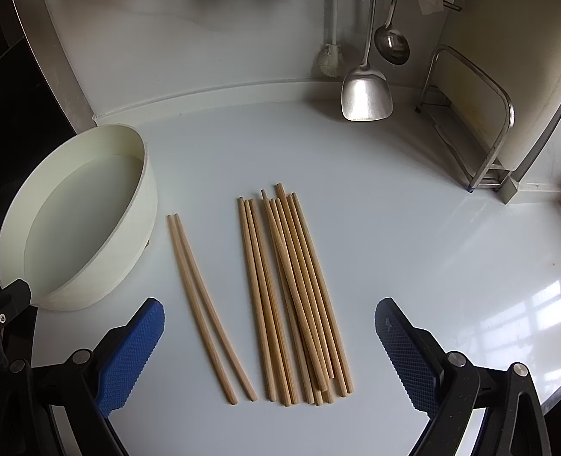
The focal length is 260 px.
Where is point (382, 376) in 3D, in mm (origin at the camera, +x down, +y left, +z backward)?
(145, -102, -217)

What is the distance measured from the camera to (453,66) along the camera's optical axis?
316mm

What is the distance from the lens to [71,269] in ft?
0.826

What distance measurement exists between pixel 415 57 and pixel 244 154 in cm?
37.6

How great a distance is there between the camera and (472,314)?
24.1 cm

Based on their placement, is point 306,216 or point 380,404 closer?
point 380,404

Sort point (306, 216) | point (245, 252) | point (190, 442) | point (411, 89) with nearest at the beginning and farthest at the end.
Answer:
point (190, 442) < point (245, 252) < point (306, 216) < point (411, 89)

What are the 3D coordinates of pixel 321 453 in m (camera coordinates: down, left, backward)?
(0.209, -0.042, -0.177)

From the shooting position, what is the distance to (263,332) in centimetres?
24.2

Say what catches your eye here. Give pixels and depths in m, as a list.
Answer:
- white countertop [417,208]: 0.321 m
- steel ladle [392,42]: 0.306 m
- steel spatula [364,87]: 0.361 m

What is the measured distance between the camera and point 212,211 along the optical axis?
0.323m

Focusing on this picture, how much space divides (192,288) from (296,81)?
1.265 ft

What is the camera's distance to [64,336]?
0.753ft

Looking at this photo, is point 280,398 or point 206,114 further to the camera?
point 206,114

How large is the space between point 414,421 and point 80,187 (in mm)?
540

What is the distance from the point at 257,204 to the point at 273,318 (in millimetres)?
142

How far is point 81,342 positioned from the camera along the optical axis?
0.748 ft

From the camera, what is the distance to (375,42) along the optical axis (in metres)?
0.308
